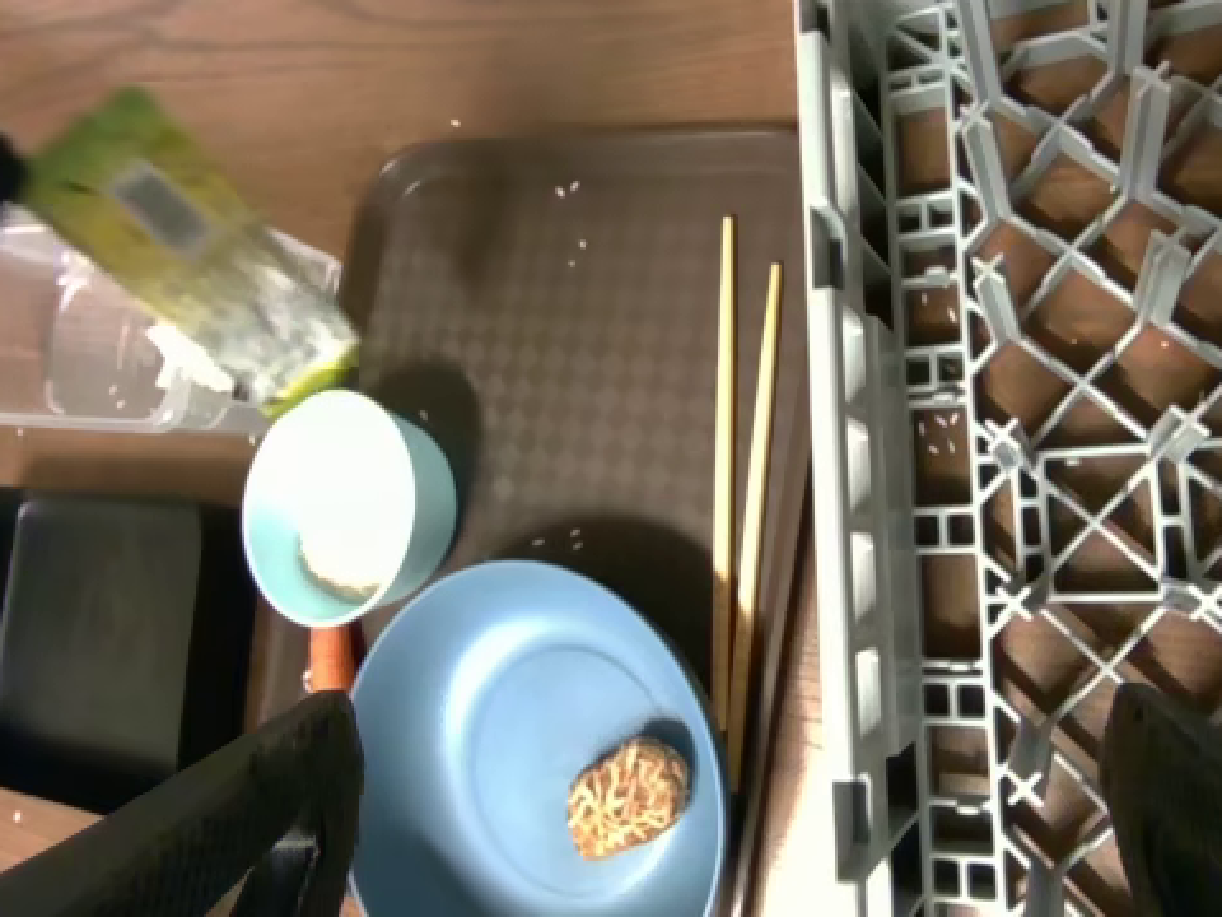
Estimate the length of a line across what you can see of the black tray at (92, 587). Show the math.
Actual span ≈ 20.2 cm
Opposite edges: (75, 807), (99, 497)
Apparent span = √((99 - 75)² + (807 - 497)²) = 311 px
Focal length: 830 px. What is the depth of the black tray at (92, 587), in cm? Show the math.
Distance = focal length × actual span / apparent span = 830 × 20.2 / 311 = 53.9 cm
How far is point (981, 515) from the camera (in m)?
0.330
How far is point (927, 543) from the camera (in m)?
0.340
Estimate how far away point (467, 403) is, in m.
0.450
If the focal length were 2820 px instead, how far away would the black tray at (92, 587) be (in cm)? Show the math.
Distance = focal length × actual span / apparent span = 2820 × 20.2 / 311 = 183.2 cm
